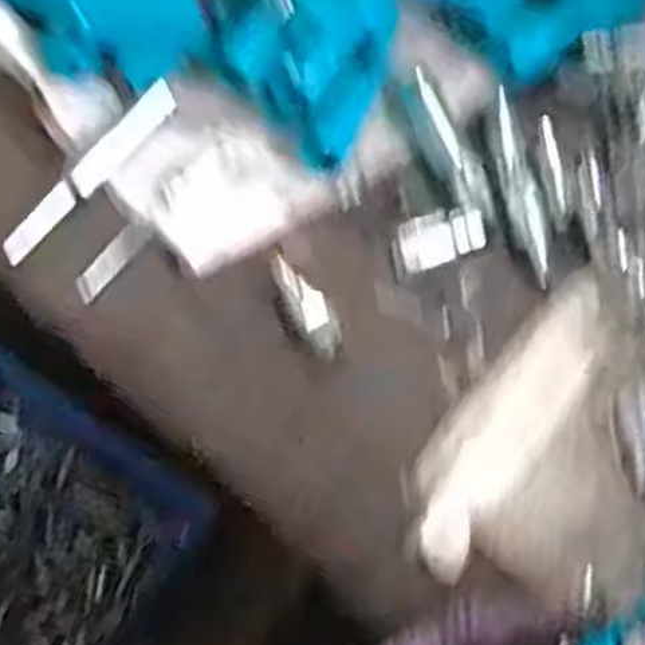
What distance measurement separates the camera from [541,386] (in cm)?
48.0

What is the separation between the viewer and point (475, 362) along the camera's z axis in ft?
1.603

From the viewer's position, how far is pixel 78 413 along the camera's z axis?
3.491 ft

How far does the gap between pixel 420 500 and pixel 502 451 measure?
1.99 inches

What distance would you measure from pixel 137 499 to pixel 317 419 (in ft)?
1.943

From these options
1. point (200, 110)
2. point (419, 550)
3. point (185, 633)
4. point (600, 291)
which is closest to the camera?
point (419, 550)

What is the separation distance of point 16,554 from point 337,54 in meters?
0.716

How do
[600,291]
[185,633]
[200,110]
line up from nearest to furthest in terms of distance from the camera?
[600,291] → [200,110] → [185,633]

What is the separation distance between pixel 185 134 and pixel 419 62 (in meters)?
0.149

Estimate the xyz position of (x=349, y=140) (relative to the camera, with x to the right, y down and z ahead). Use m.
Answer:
(0.015, -0.105, 0.540)

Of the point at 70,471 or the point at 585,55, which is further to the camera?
the point at 70,471

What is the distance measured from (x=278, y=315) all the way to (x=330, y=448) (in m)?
0.080

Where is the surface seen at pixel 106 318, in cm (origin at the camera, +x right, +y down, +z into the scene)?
(-12.5, -0.2, 52.4)

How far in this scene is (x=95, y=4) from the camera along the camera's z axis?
1.783ft

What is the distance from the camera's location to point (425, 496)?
0.450 m

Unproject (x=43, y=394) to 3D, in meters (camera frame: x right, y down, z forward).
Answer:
(-0.333, 0.087, 1.072)

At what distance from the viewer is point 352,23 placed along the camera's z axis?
1.732 ft

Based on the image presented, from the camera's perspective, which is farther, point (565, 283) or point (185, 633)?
point (185, 633)

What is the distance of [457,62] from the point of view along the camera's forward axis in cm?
58.3

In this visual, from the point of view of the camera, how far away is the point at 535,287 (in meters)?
0.511

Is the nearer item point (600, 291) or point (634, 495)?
point (634, 495)

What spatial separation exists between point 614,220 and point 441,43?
165mm

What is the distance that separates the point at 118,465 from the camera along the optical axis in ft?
3.408
